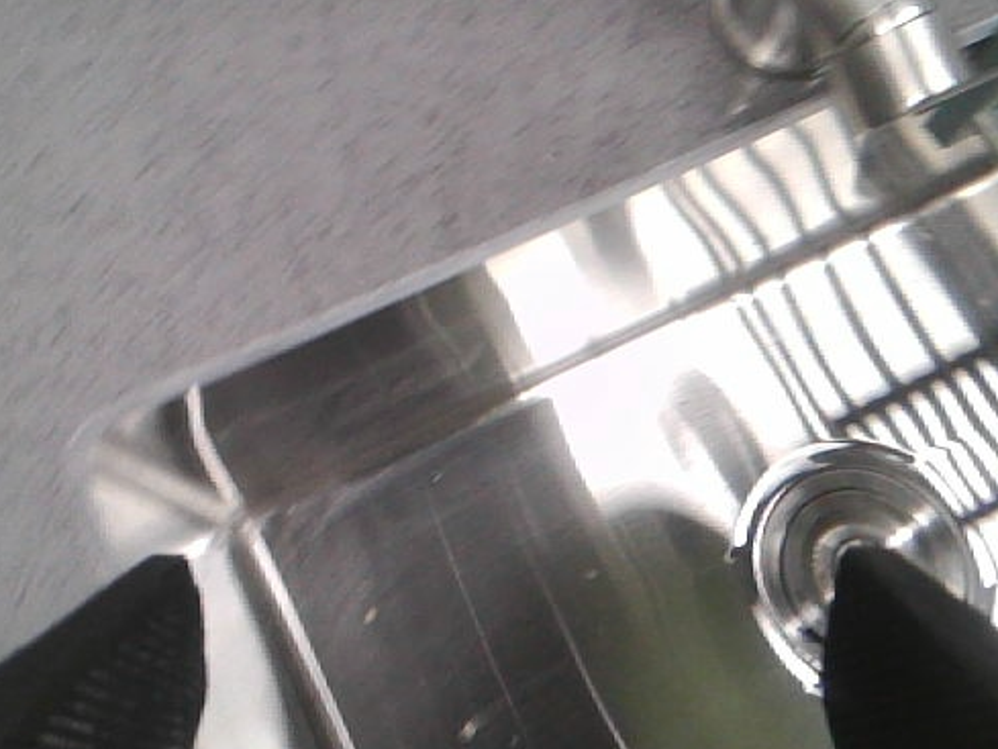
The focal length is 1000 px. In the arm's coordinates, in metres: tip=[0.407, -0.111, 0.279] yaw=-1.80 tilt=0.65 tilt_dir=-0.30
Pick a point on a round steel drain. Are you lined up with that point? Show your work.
Round steel drain: at (809, 535)
Spot straight below the gripper: (469, 635)
Offset right in the image ≈ 0.175 m
Offset up in the image ≈ 0.052 m
Image right, in the arm's axes = (cos(yaw), sin(yaw)) = (cos(-1.80), sin(-1.80)) = (-0.227, -0.974)
Image up, in the arm's axes = (-sin(yaw), cos(yaw)) = (0.974, -0.227)
Move = offset right × image right + offset up × image up = 0.175 × (-0.227, -0.974) + 0.052 × (0.974, -0.227) = (0.011, -0.182) m
Target = tip + move = (0.407, -0.111) + (0.011, -0.182) = (0.418, -0.293) m
Length of the move = √(0.011² + (-0.182)²) = 0.182 m
Lined up (within 0.02 m)? 0.182 ≥ 0.02, so no
